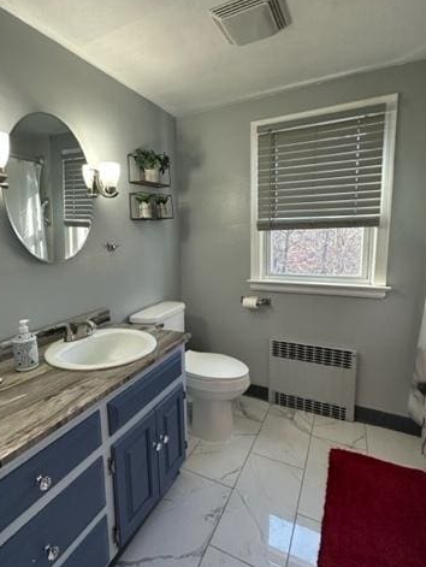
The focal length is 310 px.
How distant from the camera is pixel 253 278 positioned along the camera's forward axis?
2328 millimetres

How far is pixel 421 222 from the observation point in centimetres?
189

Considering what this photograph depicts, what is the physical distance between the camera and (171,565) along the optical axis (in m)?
1.25

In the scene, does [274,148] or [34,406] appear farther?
[274,148]

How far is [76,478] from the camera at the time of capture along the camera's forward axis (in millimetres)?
960

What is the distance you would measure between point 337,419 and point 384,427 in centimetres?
27

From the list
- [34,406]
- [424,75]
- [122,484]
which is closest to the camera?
[34,406]

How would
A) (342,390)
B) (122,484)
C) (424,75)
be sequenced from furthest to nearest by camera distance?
1. (342,390)
2. (424,75)
3. (122,484)

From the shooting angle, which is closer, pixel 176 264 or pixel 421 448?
pixel 421 448

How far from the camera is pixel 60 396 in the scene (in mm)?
976

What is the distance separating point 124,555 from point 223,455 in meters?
0.73

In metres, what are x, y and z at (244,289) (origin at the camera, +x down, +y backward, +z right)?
(0.04, -2.37, 0.23)

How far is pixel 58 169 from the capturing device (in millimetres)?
1420

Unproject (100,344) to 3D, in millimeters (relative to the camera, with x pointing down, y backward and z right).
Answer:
(304, -1503, -566)

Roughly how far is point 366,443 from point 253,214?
162cm

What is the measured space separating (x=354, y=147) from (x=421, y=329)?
3.71 feet

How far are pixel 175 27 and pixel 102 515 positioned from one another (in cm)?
202

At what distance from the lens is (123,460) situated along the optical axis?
116 centimetres

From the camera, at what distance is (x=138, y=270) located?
2053 mm

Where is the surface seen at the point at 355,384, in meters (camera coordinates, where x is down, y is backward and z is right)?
(0.66, -2.17, 0.92)

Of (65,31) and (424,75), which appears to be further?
(424,75)

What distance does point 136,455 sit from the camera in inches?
48.6

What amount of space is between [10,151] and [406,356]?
2.39m
